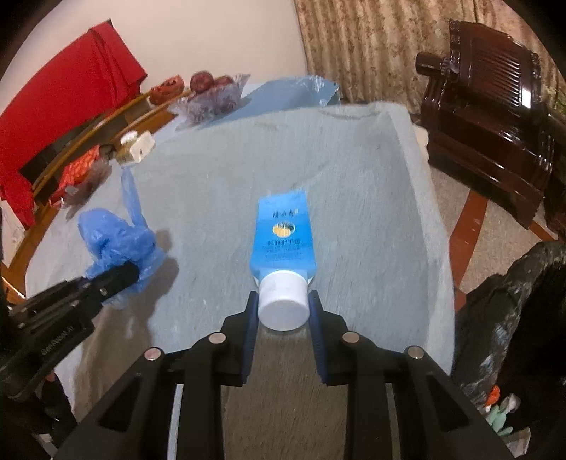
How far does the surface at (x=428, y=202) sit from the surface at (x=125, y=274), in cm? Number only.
23.2
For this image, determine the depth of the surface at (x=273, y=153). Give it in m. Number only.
0.269
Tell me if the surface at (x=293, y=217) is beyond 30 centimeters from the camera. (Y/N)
N
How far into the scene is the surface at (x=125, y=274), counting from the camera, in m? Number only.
0.125
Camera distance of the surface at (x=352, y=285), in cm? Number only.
13.8
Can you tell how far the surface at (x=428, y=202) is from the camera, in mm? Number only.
138
